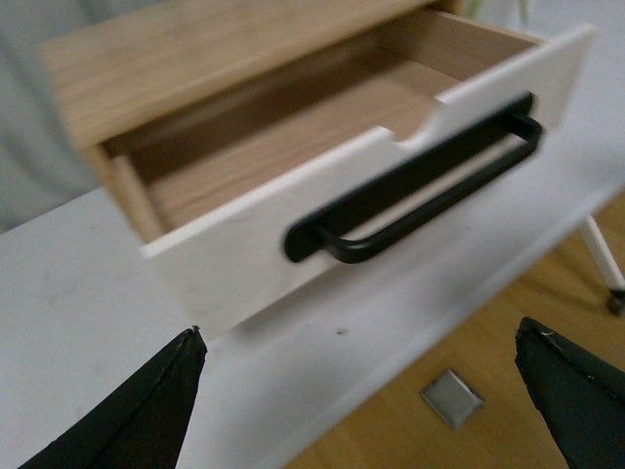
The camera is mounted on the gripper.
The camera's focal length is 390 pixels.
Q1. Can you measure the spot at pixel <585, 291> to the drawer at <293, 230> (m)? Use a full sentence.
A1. The actual distance between the spot at pixel <585, 291> and the drawer at <293, 230> is close to 1.375 metres.

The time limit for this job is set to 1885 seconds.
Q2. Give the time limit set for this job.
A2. 1885 seconds

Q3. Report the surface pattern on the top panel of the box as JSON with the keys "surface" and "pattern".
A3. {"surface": "top panel of the box", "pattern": "light wood grain"}

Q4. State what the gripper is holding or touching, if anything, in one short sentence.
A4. The gripper is open and isn't holding anything.

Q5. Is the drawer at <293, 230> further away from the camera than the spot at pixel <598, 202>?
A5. No.

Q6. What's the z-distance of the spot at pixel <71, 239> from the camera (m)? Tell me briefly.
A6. The depth of the spot at pixel <71, 239> is 0.510 metres.

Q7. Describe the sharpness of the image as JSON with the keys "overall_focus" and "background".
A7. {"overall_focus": "soft", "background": "blurry"}

